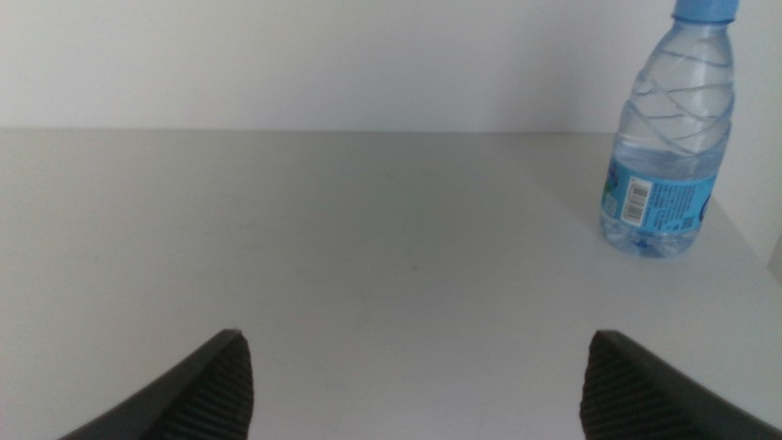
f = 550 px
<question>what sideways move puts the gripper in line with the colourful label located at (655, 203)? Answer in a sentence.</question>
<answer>Seen from the wrist camera, the colourful label located at (655, 203) is offset from the fingertips by 158 mm right.</answer>
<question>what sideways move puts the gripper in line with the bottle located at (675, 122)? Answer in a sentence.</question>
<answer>Seen from the wrist camera, the bottle located at (675, 122) is offset from the fingertips by 159 mm right.</answer>
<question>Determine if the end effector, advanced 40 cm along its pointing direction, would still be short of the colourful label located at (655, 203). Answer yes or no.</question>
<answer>No</answer>
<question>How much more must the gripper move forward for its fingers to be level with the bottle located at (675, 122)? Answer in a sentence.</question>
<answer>The fingertips would come level with the bottle located at (675, 122) after a forward move of 226 mm.</answer>
